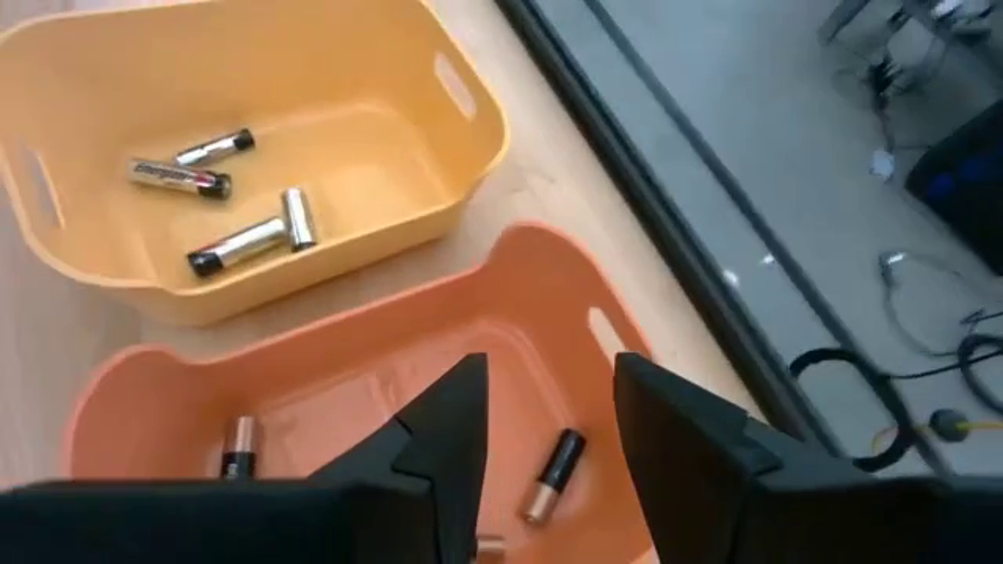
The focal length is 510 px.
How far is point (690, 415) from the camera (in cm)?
7.5
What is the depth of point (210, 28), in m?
0.253
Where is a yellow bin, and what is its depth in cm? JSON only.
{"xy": [342, 75], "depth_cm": 31.1}
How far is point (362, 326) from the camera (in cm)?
22.9
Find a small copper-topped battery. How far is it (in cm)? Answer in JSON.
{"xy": [566, 455], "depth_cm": 25.0}
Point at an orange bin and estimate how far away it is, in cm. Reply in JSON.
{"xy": [325, 381], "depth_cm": 24.6}
